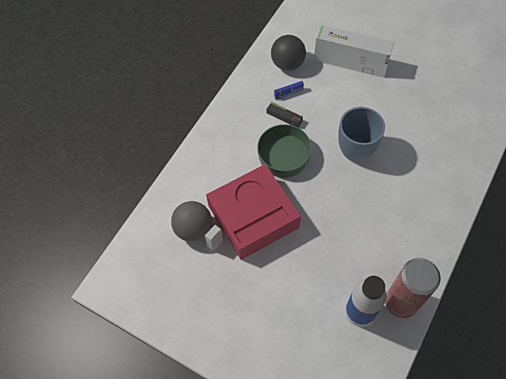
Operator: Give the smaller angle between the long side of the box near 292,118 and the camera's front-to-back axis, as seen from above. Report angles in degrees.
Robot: 57 degrees
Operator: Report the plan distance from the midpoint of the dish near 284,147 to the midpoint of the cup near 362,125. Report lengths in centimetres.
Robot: 12.9 cm
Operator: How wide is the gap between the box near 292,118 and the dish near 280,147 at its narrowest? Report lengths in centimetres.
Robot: 1.8 cm
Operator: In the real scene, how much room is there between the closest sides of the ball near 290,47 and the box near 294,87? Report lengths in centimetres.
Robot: 2.9 cm
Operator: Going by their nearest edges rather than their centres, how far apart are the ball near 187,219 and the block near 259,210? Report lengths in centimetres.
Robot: 0.8 cm
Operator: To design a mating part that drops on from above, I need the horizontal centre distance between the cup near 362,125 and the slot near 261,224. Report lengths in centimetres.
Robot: 23.6 cm
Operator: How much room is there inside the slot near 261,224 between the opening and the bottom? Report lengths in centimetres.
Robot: 0.5 cm
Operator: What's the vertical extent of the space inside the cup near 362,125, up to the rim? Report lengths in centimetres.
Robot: 7.6 cm
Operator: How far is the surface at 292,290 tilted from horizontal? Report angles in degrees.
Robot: 0 degrees
